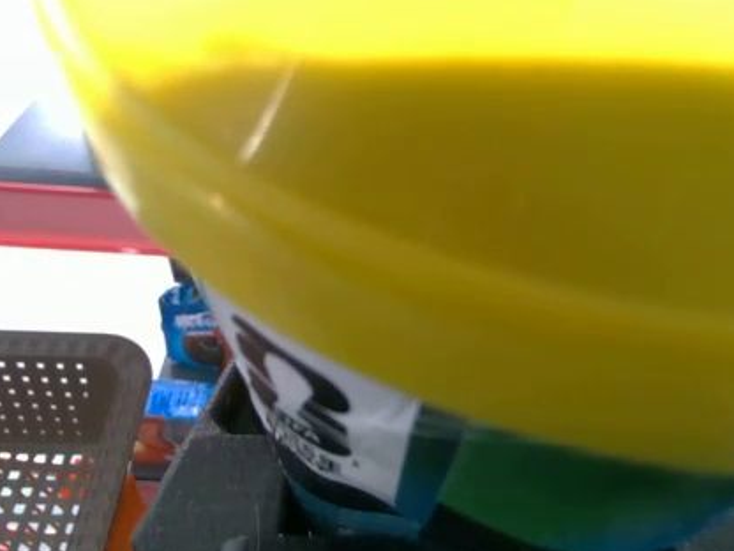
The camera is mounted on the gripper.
### Distance of point column 18, row 456 from the lens in cm? Answer in JSON.
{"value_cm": 38.0}

### How far away does point column 76, row 392 sit from the point where this was shot in cm? Answer in JSON.
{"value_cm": 36.0}

### How much depth separates point column 96, row 352 from point column 205, row 341 in cm? Answer in JSON.
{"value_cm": 38.2}

### What's the depth to point column 85, row 191 in cm? Answer in JSON.
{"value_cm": 37.1}

